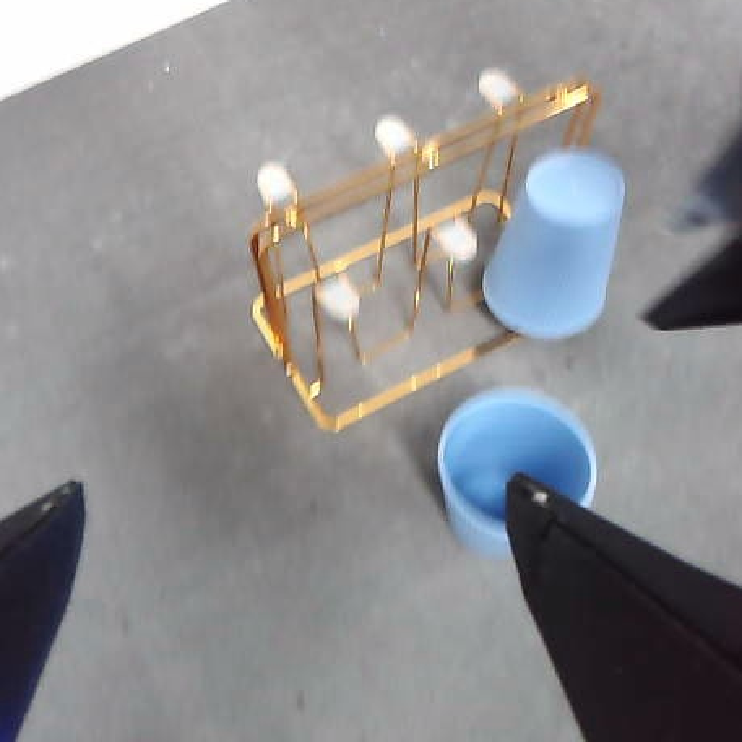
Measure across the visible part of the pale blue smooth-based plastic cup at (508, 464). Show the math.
Real span: about 8.9 cm
Edges: (446, 503), (579, 422)
Span in pixels = sqrt((579 - 446)^2 + (503 - 422)^2) = 156 px
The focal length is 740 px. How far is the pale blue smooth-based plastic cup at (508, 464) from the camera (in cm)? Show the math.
Distance from the camera = focal length * real span / span in pixels = 740 * 8.9 / 156 = 42.2 cm
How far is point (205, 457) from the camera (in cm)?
54.2
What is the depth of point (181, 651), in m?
0.480
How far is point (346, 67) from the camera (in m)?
0.721
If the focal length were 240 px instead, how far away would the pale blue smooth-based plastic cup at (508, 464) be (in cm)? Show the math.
Distance from the camera = focal length * real span / span in pixels = 240 * 8.9 / 156 = 13.7 cm
